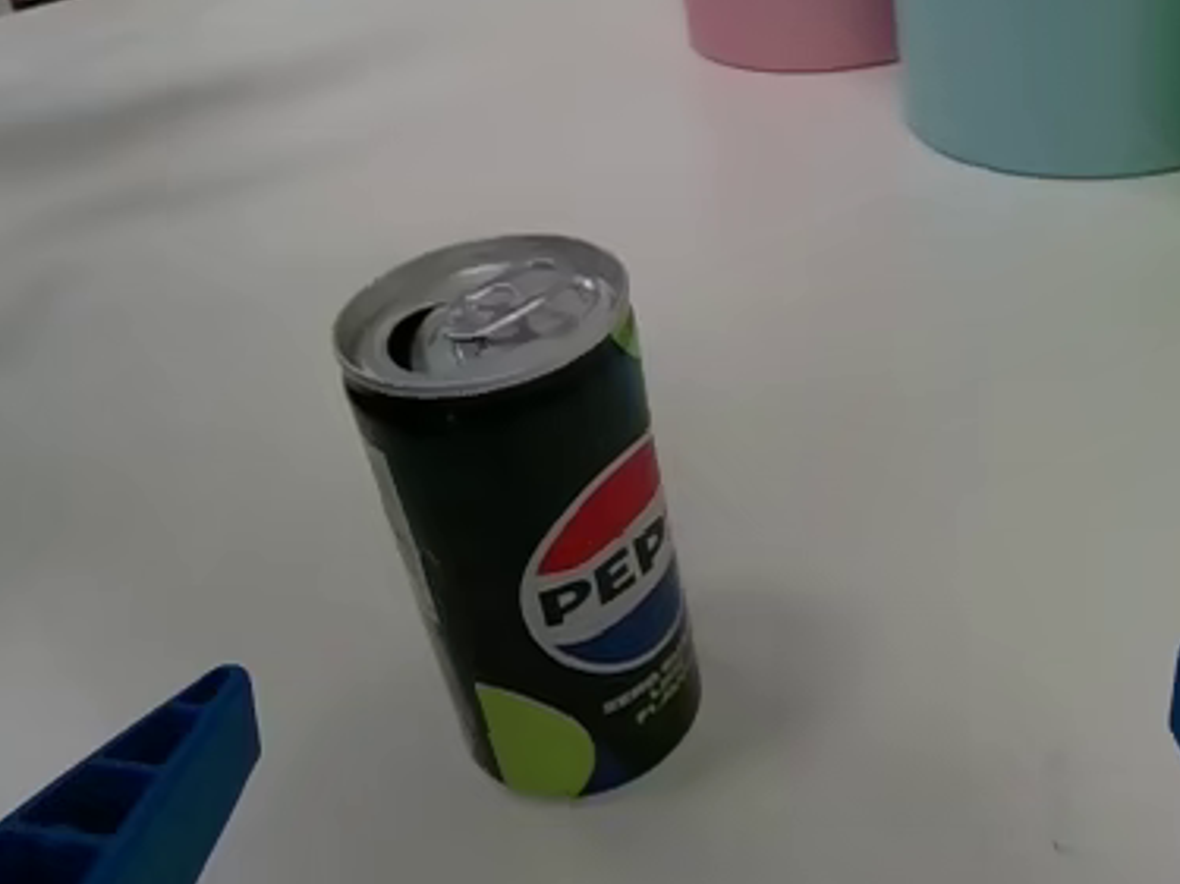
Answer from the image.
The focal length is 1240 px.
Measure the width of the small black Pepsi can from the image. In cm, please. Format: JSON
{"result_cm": 4.9}
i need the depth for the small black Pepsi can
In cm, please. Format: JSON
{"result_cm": 21.3}
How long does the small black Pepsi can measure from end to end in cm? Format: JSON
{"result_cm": 11.3}
